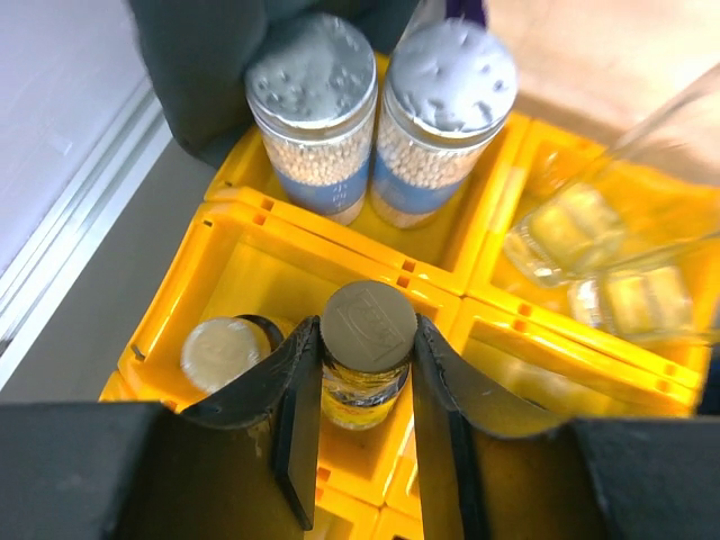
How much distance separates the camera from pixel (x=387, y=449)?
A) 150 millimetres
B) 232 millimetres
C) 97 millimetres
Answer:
B
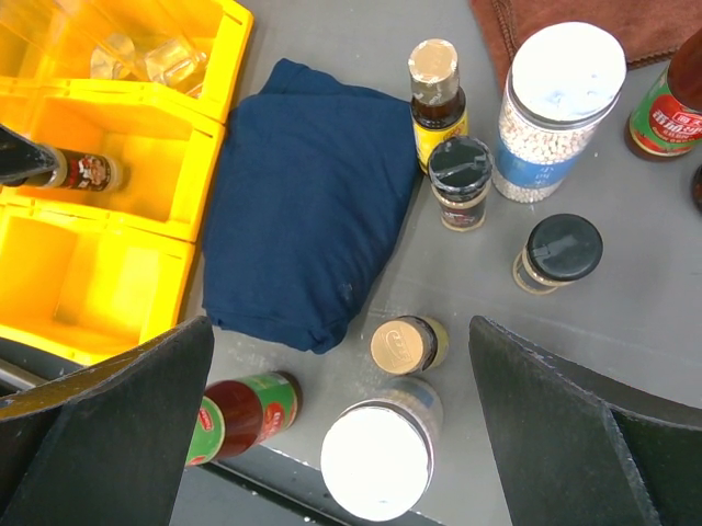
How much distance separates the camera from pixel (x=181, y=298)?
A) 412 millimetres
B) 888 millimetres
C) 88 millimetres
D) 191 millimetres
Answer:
A
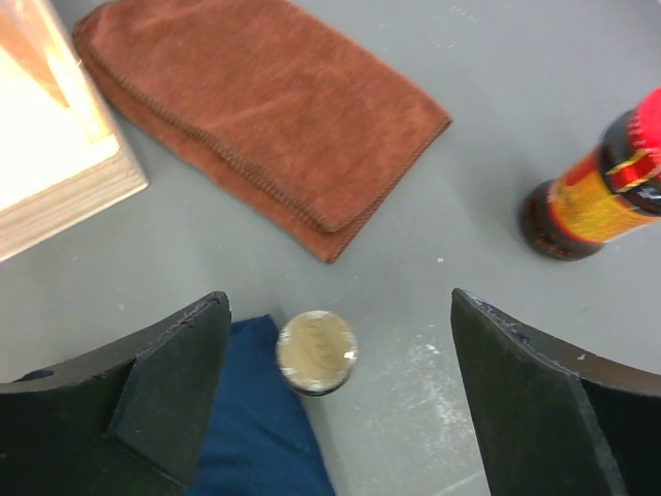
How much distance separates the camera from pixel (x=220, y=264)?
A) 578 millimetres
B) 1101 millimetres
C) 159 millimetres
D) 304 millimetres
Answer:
D
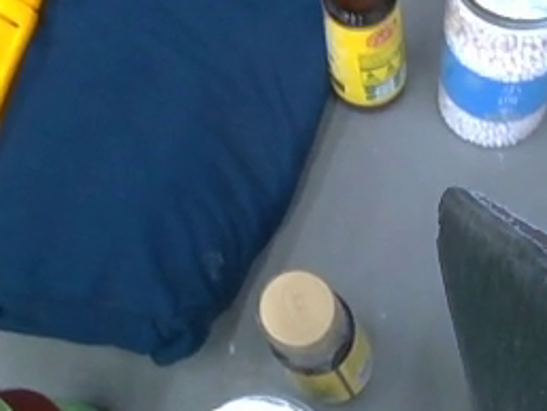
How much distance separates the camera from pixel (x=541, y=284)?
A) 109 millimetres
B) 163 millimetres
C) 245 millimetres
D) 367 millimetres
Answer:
A
